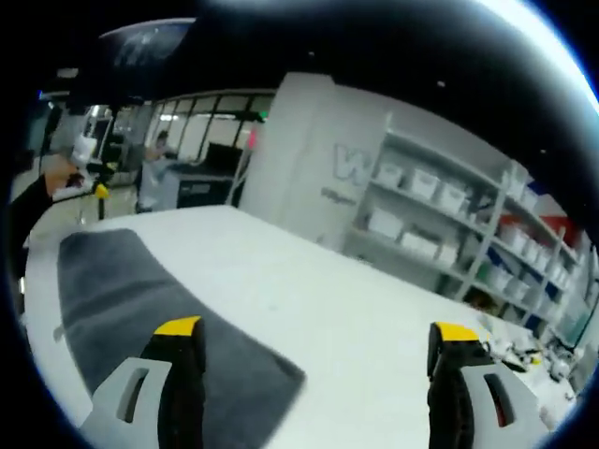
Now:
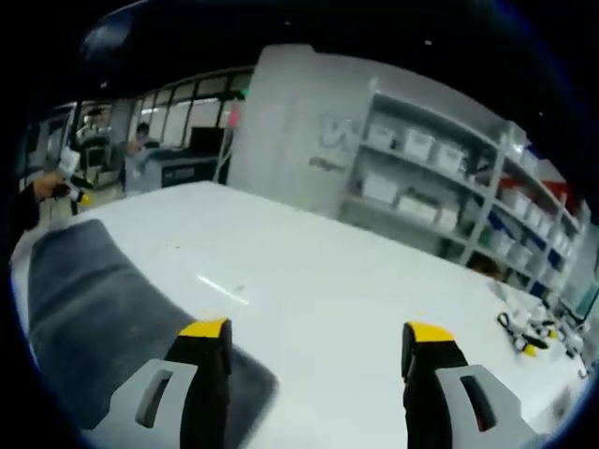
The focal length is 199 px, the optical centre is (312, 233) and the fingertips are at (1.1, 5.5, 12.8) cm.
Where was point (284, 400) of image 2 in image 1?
[309, 391]
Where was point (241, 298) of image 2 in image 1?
[271, 315]
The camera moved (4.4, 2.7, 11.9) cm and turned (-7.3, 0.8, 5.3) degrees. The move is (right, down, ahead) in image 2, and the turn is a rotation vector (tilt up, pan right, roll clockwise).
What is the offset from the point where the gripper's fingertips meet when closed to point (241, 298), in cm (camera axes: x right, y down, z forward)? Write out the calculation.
Same point in image 1: (271, 315)
Lens distortion: too large to triangulate
Estimated depth ~ 32.2 cm
Right of the camera ~ -12.5 cm
Down from the camera ~ 11.5 cm
Offset = (right, down, depth) - fingertips = (-12.5, 11.5, 32.2) - (1.1, 5.5, 12.8) = (-13.6, 6.0, 19.4) cm
Would the fingertips close on that exact spot? no
